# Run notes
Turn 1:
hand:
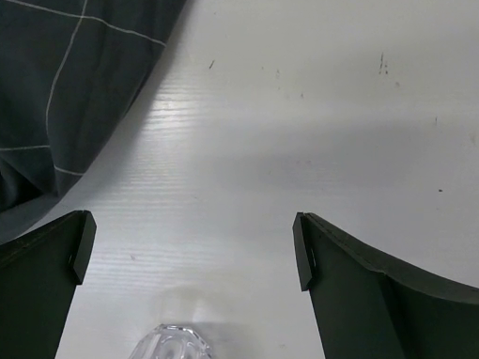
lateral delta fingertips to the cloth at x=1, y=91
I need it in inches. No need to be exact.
From here, 5 in to the left.

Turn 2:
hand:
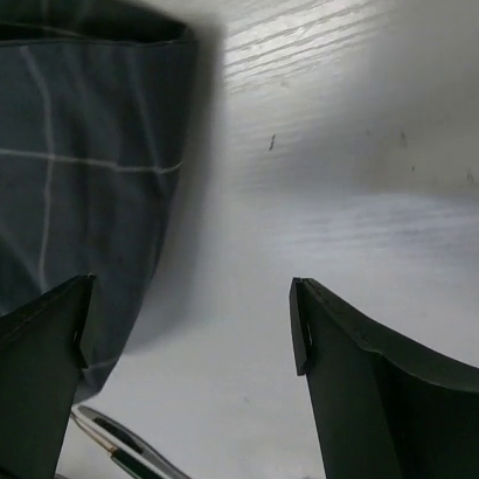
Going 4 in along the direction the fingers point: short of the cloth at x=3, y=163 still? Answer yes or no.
No.

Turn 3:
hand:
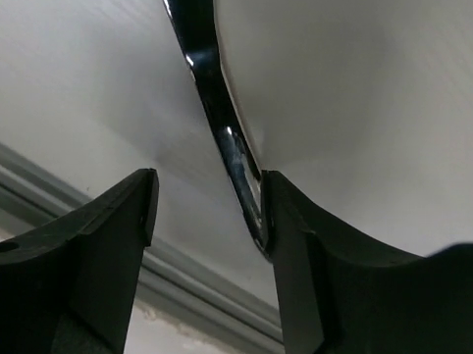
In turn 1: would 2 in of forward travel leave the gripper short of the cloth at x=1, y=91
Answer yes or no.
Yes.

